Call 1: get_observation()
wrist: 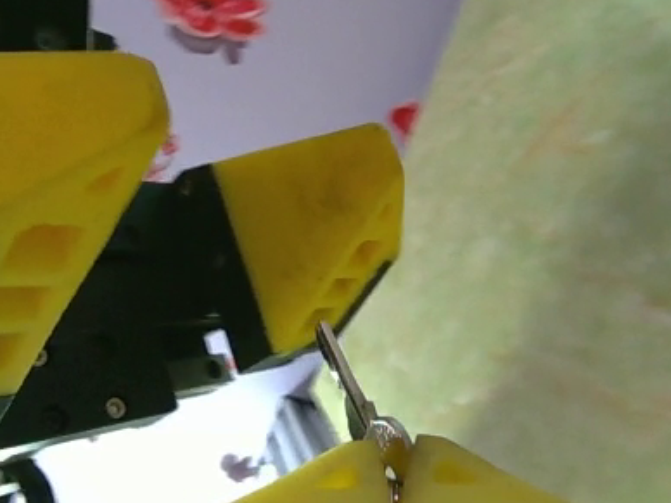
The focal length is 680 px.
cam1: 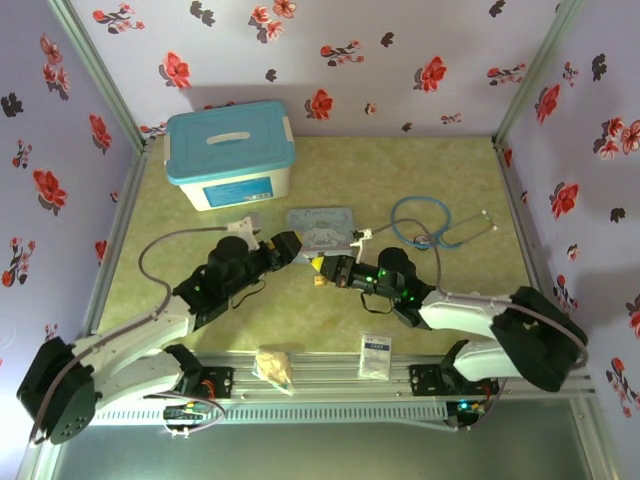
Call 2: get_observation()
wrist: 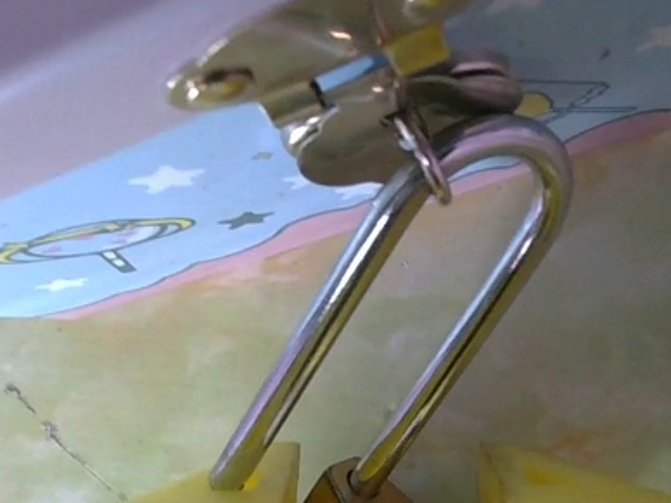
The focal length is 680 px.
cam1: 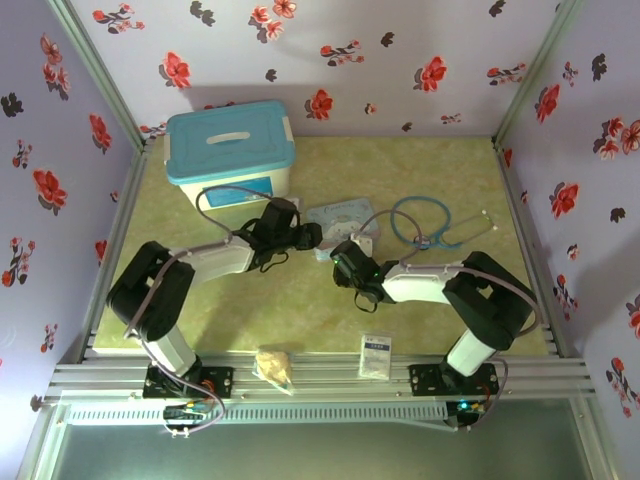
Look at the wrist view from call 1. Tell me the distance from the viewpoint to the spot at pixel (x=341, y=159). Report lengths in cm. It's roughly 16.4 cm from the lens.
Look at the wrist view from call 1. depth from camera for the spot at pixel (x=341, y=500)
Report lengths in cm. The spot at pixel (x=341, y=500) sits about 7.6 cm away.
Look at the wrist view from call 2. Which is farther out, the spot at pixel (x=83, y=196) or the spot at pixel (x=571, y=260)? It's the spot at pixel (x=571, y=260).
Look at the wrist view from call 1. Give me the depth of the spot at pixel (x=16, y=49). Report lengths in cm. It's about 17.9 cm away.
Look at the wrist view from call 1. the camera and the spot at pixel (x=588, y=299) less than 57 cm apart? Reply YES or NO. YES
